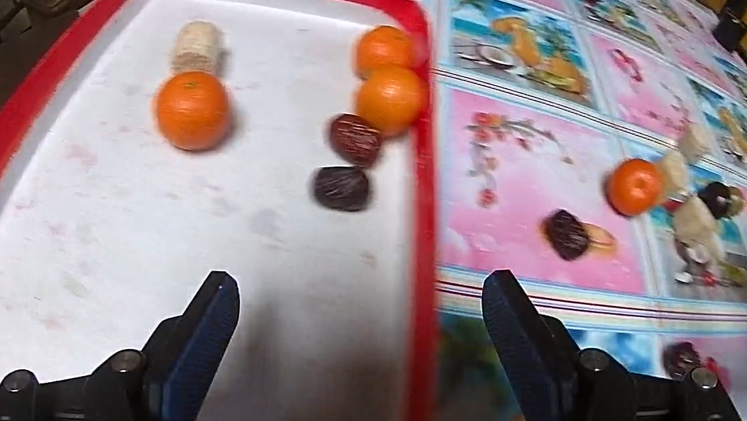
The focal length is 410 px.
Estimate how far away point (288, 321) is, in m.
0.150
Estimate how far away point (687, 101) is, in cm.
32.7
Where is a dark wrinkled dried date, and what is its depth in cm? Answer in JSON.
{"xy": [340, 189], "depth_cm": 17.8}
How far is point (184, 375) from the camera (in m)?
0.071
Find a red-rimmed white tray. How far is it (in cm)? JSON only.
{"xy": [76, 231], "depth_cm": 15.0}
